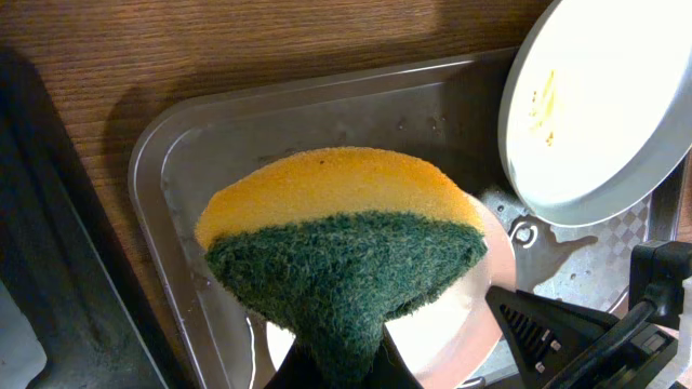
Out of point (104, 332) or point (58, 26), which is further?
point (104, 332)

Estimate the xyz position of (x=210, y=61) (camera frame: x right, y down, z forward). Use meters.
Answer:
(-0.076, -0.075, 0.194)

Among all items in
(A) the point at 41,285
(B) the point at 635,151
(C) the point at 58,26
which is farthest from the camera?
(B) the point at 635,151

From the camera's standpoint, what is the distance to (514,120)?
22.7cm

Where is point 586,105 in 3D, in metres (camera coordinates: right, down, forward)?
(0.180, -0.068, 0.262)

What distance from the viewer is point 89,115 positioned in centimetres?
18.5

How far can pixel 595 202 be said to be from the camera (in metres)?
0.289

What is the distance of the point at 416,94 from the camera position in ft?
0.755

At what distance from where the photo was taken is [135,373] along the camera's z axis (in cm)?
22.8

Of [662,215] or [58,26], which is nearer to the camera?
[58,26]

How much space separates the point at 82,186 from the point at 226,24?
0.392 ft

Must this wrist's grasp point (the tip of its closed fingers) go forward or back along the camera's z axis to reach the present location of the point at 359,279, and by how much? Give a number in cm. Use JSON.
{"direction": "back", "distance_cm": 2.9}

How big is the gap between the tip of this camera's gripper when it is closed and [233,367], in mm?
192

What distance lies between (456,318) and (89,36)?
30.9 cm

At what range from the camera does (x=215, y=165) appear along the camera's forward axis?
208mm

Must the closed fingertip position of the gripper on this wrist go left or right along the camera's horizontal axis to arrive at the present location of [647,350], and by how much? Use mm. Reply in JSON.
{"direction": "right", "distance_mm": 159}

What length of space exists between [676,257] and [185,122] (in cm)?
27.1

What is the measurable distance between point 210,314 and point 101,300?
0.064m

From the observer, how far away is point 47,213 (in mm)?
190

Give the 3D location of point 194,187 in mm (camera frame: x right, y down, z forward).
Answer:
(-91, -5, 208)

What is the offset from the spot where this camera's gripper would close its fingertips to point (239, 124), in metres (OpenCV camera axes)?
(-0.063, -0.075, 0.110)

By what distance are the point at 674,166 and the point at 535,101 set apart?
148 mm

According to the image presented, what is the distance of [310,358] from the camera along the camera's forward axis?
0.063m

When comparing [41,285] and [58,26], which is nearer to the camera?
[58,26]

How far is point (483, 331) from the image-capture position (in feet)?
0.941

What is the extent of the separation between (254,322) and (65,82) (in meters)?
0.178

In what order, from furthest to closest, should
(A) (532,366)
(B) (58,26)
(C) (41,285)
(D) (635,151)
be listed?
(D) (635,151), (A) (532,366), (C) (41,285), (B) (58,26)
